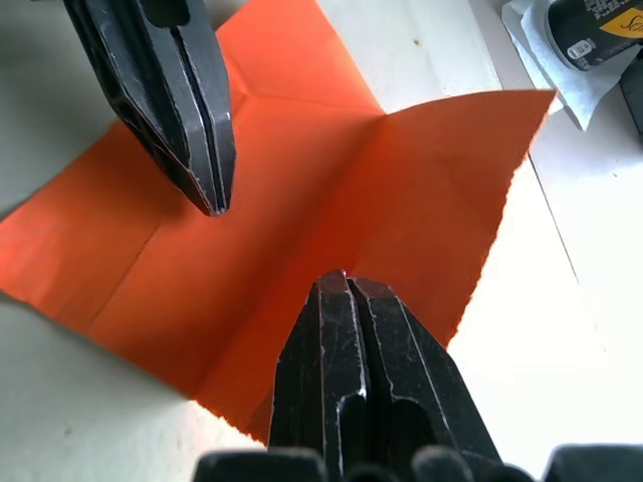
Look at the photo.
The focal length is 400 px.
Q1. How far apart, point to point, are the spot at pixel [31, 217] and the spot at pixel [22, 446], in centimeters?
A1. about 6.0 centimeters

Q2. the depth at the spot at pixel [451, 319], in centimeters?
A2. about 9.1 centimeters

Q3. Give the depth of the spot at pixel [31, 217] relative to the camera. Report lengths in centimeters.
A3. about 10.8 centimeters

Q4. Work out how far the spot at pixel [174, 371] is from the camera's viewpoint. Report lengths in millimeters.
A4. about 120 millimeters

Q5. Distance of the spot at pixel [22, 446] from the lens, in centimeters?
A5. about 9.9 centimeters

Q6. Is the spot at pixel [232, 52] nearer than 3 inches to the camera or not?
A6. no

